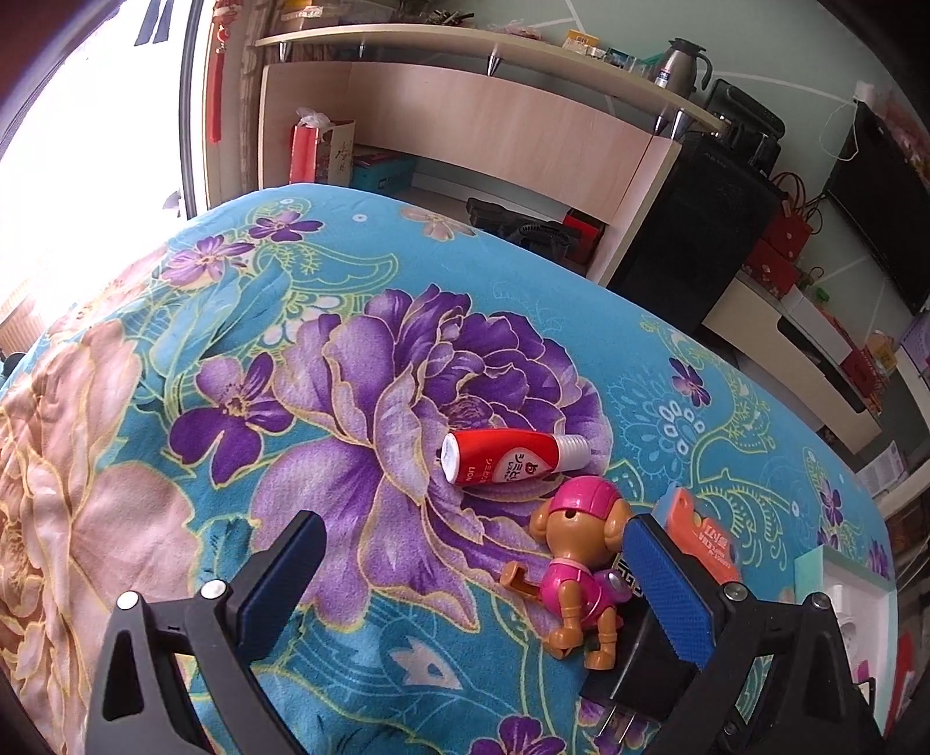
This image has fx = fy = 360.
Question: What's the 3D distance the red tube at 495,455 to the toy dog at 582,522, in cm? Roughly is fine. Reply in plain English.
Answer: The estimated distance from the toy dog at 582,522 to the red tube at 495,455 is 5 centimetres.

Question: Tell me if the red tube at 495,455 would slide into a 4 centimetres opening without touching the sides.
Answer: yes

